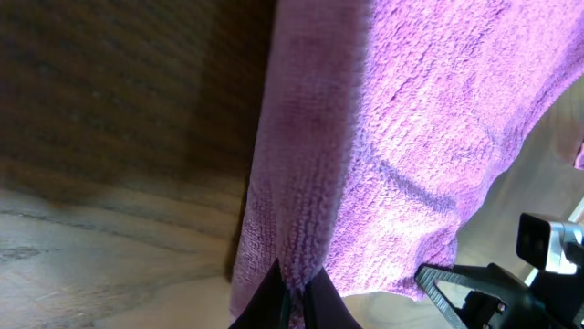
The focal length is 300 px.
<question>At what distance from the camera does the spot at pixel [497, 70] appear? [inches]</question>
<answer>7.6 in</answer>
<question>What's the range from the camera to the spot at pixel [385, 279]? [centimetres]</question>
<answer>22.7 cm</answer>
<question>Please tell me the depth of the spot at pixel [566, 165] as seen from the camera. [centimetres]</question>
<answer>49.9 cm</answer>
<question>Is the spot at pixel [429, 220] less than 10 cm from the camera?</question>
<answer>no</answer>
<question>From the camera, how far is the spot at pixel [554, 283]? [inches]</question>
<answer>9.1 in</answer>
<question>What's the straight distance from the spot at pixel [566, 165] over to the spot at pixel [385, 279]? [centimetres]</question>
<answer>48.5 cm</answer>
